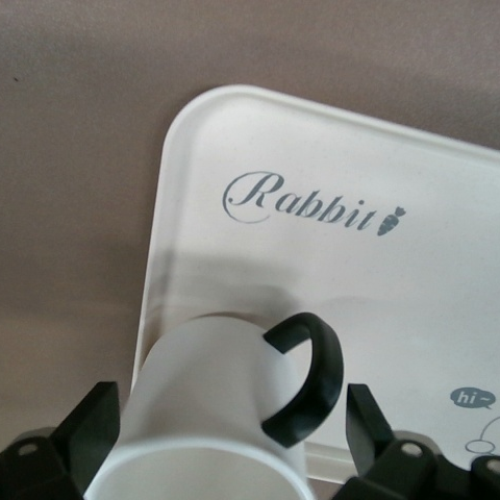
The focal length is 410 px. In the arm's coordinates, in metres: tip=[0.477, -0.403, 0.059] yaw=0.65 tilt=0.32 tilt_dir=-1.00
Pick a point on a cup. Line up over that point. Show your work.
Cup: pixel (218, 401)
Spot straight below the gripper: (232, 407)
Offset right in the image ≈ -0.006 m
Offset up in the image ≈ 0.004 m
Image right, in the arm's axes = (cos(yaw), sin(yaw)) = (cos(0.65), sin(0.65)) = (0.796, 0.605)
Image up, in the arm's axes = (-sin(yaw), cos(yaw)) = (-0.605, 0.796)
Move = offset right · image right + offset up · image up = -0.006 · (0.796, 0.605) + 0.004 · (-0.605, 0.796) = (-0.007, 0.000) m
Goal = tip + move = (0.477, -0.403) + (-0.007, 0.000) = (0.470, -0.403) m
Length of the move = √((-0.007)² + 0.000²) = 0.007 m
Lined up already (within 0.02 m)? 0.007 < 0.02, so yes
